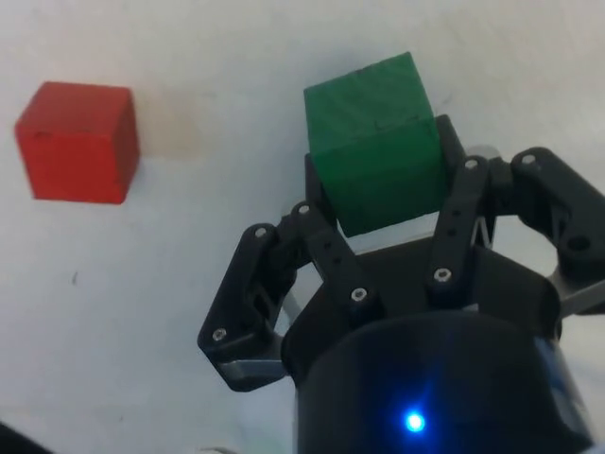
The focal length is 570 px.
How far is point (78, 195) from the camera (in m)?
0.323
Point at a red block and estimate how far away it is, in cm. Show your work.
Position in the image: (78, 142)
Endpoints: (15, 138), (139, 146)
Apparent size = sqrt((139 - 15)^2 + (146 - 138)^2) = 124 px
Real size: about 7.0 cm
Depth = focal length * real size / apparent size = 570 * 7.0 / 124 = 32.2 cm
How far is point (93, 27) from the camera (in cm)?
30.7
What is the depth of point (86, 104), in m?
0.314
